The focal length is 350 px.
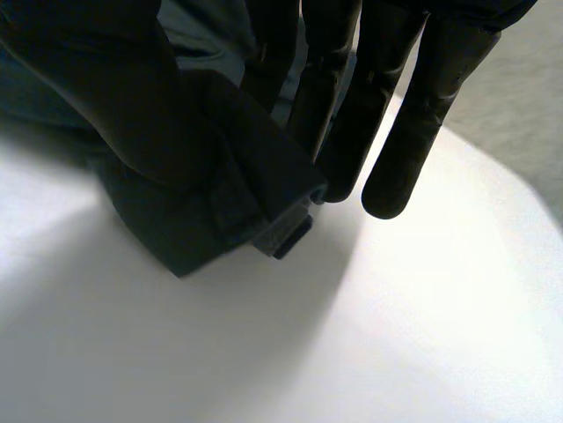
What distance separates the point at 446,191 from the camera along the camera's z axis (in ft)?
1.212

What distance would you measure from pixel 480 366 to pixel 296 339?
147mm

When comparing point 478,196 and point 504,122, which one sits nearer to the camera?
point 478,196

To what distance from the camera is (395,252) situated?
0.876ft

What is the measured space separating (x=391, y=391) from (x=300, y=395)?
60 mm

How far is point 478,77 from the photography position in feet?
1.797

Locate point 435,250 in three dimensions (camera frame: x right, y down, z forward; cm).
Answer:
(13.2, 3.5, 29.0)

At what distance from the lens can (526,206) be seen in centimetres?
46.3

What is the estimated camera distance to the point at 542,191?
58.8 centimetres

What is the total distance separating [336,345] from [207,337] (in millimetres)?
75

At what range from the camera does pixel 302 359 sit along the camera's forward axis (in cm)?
18.5

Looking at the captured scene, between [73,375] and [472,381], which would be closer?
[73,375]

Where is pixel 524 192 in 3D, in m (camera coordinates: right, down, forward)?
(0.366, -0.024, 0.511)

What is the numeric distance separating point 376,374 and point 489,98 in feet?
1.746

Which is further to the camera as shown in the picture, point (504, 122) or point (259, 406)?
point (504, 122)

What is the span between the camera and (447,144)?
1.704ft

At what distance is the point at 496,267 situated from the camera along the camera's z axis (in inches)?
12.42

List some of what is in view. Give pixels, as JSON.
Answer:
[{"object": "shorts", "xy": [202, 221]}]
